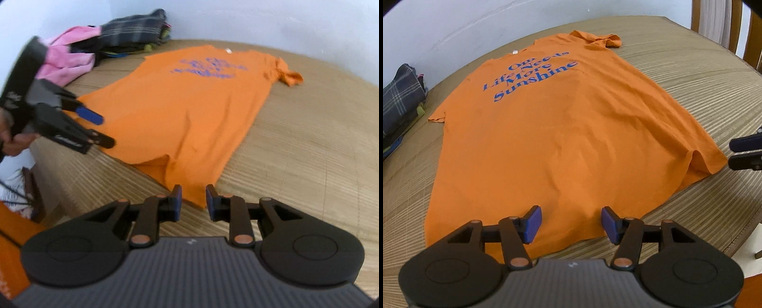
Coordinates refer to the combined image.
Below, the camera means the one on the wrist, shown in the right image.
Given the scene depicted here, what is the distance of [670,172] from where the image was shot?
0.555 feet

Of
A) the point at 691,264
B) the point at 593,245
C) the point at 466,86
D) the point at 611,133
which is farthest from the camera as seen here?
the point at 466,86

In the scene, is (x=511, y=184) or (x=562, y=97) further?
(x=562, y=97)

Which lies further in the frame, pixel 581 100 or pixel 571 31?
pixel 571 31

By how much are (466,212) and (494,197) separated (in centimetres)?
4.6

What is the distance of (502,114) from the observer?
27.4cm

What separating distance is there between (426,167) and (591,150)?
309 millimetres

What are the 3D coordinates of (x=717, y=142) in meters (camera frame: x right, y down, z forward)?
(0.193, -0.032, 0.178)

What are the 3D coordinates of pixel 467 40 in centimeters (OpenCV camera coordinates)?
(-41.0, -48.9, 47.0)

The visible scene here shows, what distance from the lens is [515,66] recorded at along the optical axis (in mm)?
374

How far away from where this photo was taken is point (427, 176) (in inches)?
9.65

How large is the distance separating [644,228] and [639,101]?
197 mm

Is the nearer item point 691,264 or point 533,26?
point 691,264

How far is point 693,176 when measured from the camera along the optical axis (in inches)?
6.46

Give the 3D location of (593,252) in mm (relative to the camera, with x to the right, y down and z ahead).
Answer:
(19, 78, 149)

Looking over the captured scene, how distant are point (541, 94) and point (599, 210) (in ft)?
0.699

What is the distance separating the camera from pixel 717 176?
159mm

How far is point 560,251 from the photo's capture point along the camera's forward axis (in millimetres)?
156

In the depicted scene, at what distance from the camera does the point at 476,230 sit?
0.076 metres

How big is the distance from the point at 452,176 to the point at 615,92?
0.273 meters

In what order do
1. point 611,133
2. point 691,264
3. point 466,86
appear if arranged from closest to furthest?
point 691,264
point 611,133
point 466,86

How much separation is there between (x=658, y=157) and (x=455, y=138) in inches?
12.74

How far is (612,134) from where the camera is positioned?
0.209 meters
